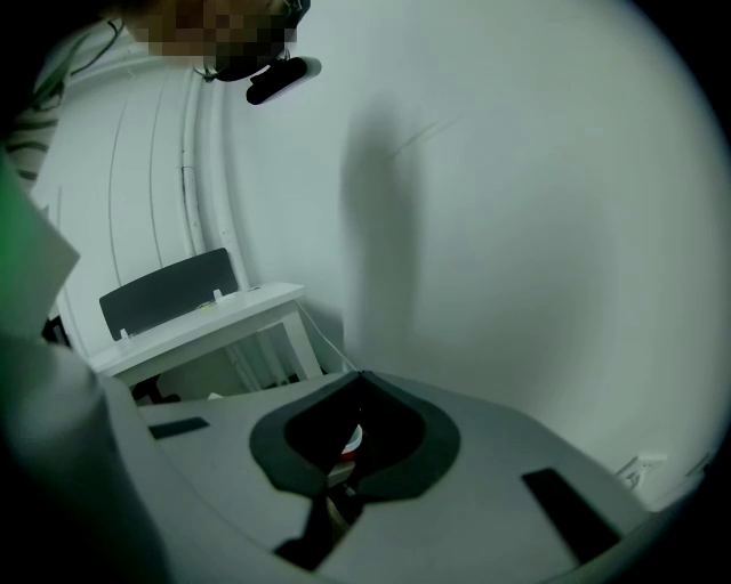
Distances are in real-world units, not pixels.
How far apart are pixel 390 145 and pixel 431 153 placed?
0.281 feet

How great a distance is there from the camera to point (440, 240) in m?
0.258

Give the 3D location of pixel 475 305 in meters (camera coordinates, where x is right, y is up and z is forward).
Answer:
(0.178, -0.027, 0.249)

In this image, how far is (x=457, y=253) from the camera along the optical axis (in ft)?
0.801

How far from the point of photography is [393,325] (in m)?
0.416

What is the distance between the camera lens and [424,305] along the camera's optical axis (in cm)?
32.8

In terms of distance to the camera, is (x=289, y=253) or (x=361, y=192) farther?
(x=289, y=253)

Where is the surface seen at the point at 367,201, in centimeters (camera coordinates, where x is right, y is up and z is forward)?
(0.6, 18.4, 34.4)

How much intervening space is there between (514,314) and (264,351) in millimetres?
1099

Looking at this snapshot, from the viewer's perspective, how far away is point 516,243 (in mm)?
174

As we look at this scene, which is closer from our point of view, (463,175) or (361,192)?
(463,175)

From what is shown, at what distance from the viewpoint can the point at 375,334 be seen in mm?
491

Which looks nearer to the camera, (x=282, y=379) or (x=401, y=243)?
(x=401, y=243)

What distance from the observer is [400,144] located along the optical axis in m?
0.240

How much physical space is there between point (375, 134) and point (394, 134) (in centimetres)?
4.8

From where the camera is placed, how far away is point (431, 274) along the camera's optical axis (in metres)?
0.294

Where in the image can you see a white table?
(200, 325)

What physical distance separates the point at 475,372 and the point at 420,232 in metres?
0.283
